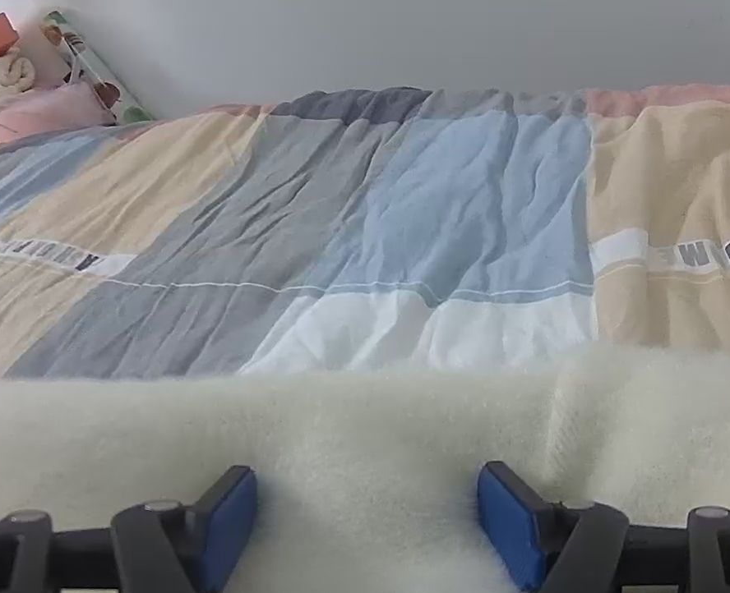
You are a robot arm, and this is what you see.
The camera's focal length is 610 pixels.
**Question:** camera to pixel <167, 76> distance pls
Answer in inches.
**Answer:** 63.0 in

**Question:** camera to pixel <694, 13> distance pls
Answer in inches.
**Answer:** 42.8 in

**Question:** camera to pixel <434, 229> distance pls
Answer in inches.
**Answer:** 13.9 in

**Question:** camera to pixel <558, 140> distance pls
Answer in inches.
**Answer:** 16.6 in

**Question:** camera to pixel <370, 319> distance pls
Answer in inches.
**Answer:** 11.2 in

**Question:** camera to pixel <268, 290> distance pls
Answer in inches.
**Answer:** 13.3 in

